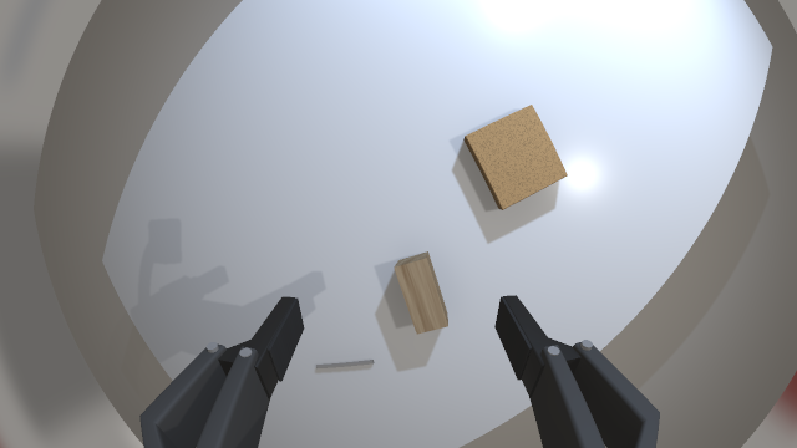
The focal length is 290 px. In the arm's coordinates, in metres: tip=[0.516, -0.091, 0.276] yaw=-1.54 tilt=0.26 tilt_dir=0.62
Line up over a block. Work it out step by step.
Block: at (421, 293)
Spot straight below the gripper: (424, 244)
Gap right in the image ≈ 0.000 m
Gap up in the image ≈ -0.045 m
Image right, in the arm's axes = (cos(yaw), sin(yaw)) = (cos(-1.54), sin(-1.54)) = (0.031, -1.000)
Image up, in the arm's axes = (-sin(yaw), cos(yaw)) = (1.000, 0.031)
Move = gap right · image right + gap up · image up = 0.000 · (0.031, -1.000) + (-0.045) · (1.000, 0.031) = (-0.045, -0.001) m
Goal = tip + move = (0.516, -0.091) + (-0.045, -0.001) = (0.471, -0.092) m
Distance to move = √((-0.045)² + (-0.001)²) = 0.045 m
Lined up before moving (within 0.02 m)? 0.045 ≥ 0.02, so no
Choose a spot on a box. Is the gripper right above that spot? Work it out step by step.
Box: at (516, 157)
Spot straight below the gripper: (424, 244)
Gap right in the image ≈ 0.096 m
Gap up in the image ≈ 0.094 m
Image right, in the arm's axes = (cos(yaw), sin(yaw)) = (cos(-1.54), sin(-1.54)) = (0.031, -1.000)
Image up, in the arm's axes = (-sin(yaw), cos(yaw)) = (1.000, 0.031)
Move = gap right · image right + gap up · image up = 0.096 · (0.031, -1.000) + 0.094 · (1.000, 0.031) = (0.097, -0.093) m
Goal = tip + move = (0.516, -0.091) + (0.097, -0.093) = (0.613, -0.184) m
Distance to move = √(0.097² + (-0.093)²) = 0.134 m
Lined up (within 0.02 m)? 0.134 ≥ 0.02, so no
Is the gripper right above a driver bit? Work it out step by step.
Driver bit: at (345, 364)
Spot straight below the gripper: (424, 244)
Gap right in the image ≈ -0.100 m
Gap up in the image ≈ -0.163 m
Image right, in the arm's axes = (cos(yaw), sin(yaw)) = (cos(-1.54), sin(-1.54)) = (0.031, -1.000)
Image up, in the arm's axes = (-sin(yaw), cos(yaw)) = (1.000, 0.031)
Move = gap right · image right + gap up · image up = -0.100 · (0.031, -1.000) + (-0.163) · (1.000, 0.031) = (-0.166, 0.095) m
Goal = tip + move = (0.516, -0.091) + (-0.166, 0.095) = (0.350, 0.004) m
Distance to move = √((-0.166)² + 0.095²) = 0.191 m
Lined up (within 0.02 m)? 0.191 ≥ 0.02, so no
